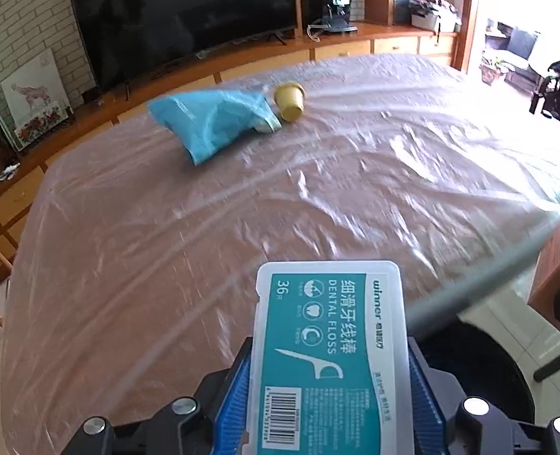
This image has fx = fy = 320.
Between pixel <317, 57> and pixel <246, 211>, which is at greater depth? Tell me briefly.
Probably pixel <317, 57>.
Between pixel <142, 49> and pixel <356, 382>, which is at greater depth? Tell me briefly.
Probably pixel <142, 49>.
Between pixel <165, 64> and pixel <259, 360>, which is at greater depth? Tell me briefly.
Probably pixel <165, 64>.
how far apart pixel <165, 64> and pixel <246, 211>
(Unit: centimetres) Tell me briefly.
Roughly 173.1 cm.
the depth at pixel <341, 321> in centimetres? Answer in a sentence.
The depth is 9.9 cm.
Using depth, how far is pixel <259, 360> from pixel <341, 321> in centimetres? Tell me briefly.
About 3.0 cm.
